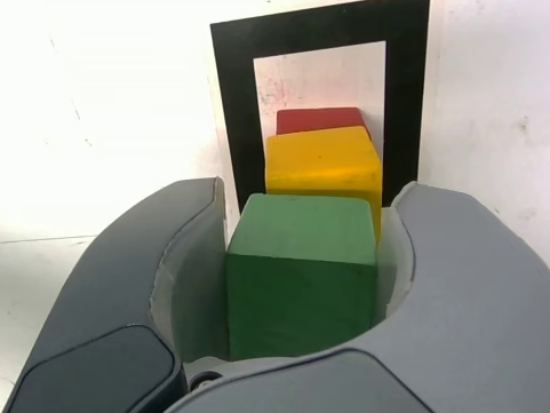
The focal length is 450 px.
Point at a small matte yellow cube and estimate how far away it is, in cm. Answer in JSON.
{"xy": [321, 163], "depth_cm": 16.3}
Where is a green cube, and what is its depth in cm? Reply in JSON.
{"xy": [280, 285], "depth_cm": 12.0}
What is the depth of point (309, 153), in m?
0.17
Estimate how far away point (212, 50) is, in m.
0.21
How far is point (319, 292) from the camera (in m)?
0.12
